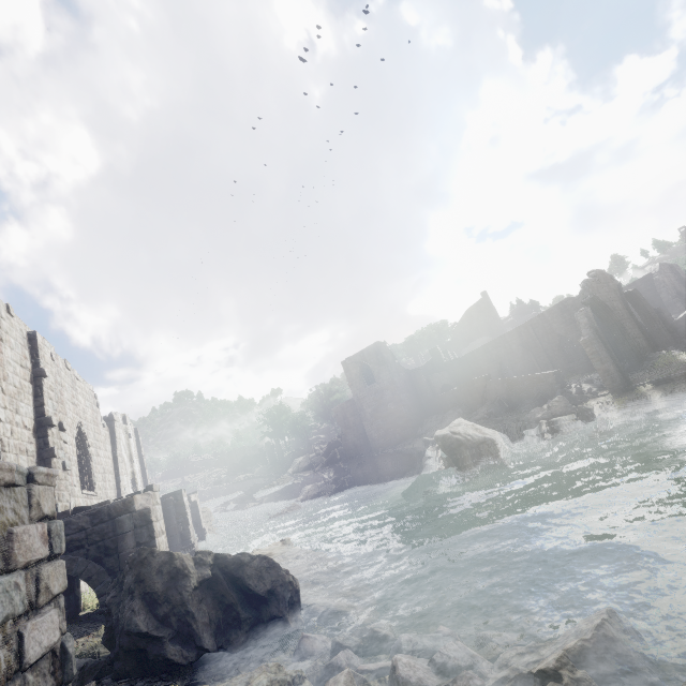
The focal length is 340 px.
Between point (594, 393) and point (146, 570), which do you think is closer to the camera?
point (146, 570)

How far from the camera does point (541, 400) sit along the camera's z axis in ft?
86.7

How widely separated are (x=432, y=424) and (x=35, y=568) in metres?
34.3

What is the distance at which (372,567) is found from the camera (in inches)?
460

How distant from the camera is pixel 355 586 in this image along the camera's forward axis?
926cm

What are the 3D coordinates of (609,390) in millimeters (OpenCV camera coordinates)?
(16550, 2964, 21312)

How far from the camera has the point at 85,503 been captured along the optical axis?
47.2 ft

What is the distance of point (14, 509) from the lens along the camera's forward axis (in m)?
4.21

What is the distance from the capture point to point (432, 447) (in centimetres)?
2708

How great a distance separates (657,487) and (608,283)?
65.5 ft

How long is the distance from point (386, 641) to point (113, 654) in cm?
569

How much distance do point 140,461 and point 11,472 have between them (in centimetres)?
2869

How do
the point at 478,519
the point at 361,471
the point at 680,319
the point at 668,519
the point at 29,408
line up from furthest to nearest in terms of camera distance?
the point at 361,471, the point at 680,319, the point at 478,519, the point at 29,408, the point at 668,519

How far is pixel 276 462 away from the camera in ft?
214

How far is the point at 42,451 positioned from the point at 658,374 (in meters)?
30.2

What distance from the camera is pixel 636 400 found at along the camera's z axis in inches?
752

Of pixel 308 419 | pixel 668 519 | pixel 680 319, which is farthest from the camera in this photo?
pixel 308 419

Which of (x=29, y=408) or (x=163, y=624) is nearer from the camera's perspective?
(x=163, y=624)

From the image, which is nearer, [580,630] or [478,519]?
[580,630]

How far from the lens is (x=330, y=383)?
249 ft

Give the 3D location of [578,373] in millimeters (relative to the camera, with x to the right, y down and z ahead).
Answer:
(22765, 2956, 33188)

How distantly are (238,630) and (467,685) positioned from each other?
5.06m

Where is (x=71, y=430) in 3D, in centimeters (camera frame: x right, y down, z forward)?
(-1159, 373, 1463)
